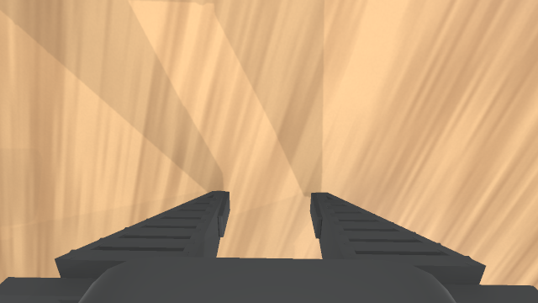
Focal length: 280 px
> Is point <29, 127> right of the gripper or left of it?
I'd say left.
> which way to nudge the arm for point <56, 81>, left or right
My answer: left.
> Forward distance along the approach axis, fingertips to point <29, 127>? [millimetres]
5 mm forward.
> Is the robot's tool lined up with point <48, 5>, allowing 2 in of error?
No
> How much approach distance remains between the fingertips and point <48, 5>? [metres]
Still 0.005 m.
